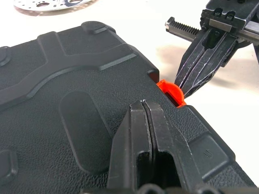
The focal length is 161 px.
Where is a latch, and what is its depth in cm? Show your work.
Location: (170, 90)
Opposite edges: (162, 79), (184, 104)
Apparent span = sqrt((184 - 162)^2 + (104 - 79)^2) = 33 px
Actual span: about 2.5 cm
Distance = focal length * actual span / apparent span = 161 * 2.5 / 33 = 12.2 cm
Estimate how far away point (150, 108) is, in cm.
8.3
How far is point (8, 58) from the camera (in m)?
0.140
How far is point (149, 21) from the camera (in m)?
0.253
